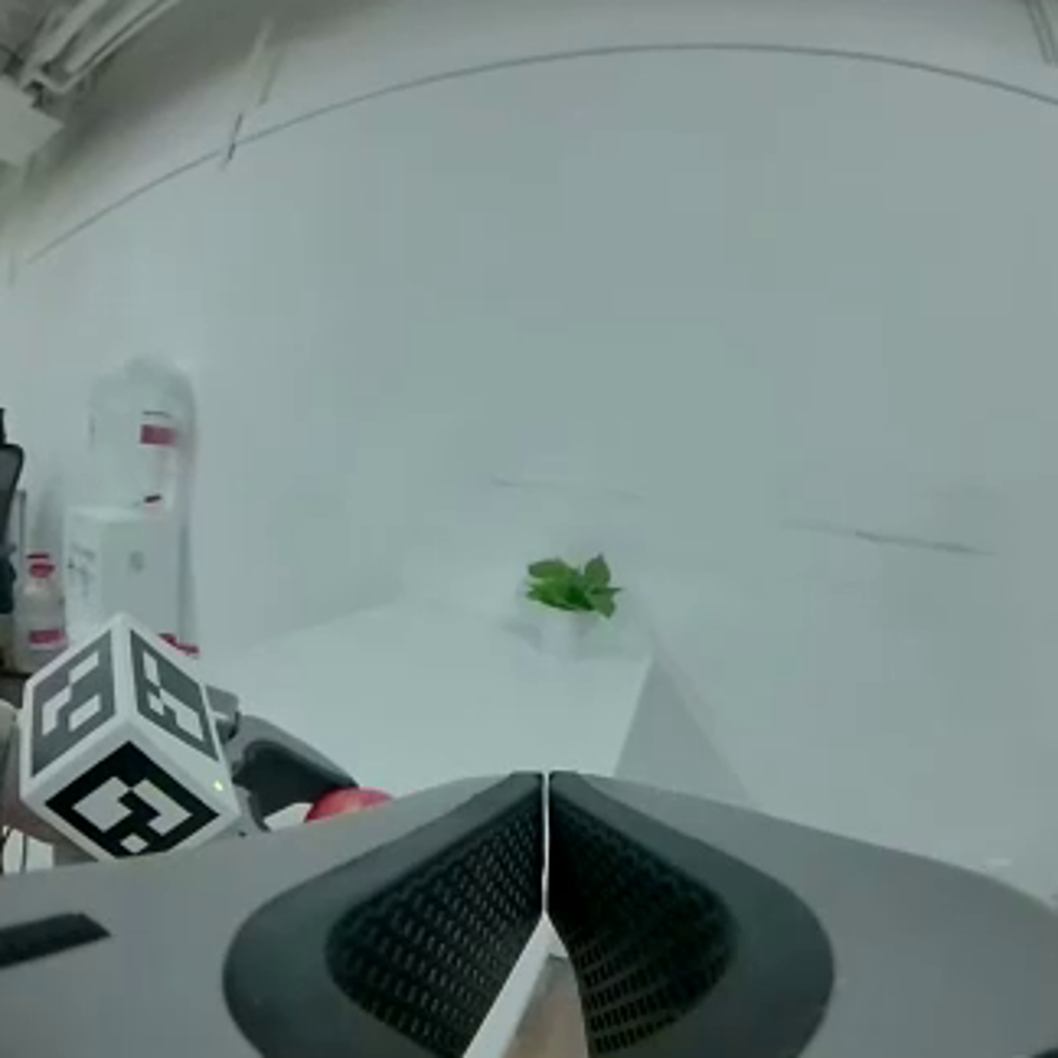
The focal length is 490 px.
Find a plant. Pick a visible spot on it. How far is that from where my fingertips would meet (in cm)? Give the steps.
Where the fingertips would meet: at (535, 755), depth ≈ 10.7 cm
Plant: at (563, 586), depth ≈ 89.6 cm
Ahead = object depth − fingertip depth = 89.6 − 10.7 = 78.9 cm
Right of the fingertips ≈ 0.2 cm
Down from the fingertips ≈ 6.2 cm
Straight-line distance = √(ahead² + right² + down²) = √(78.9² + 0.2² + 6.2²) = 79.1 cm
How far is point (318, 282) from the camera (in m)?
1.144
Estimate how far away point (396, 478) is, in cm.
110.3
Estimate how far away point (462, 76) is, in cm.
100.5
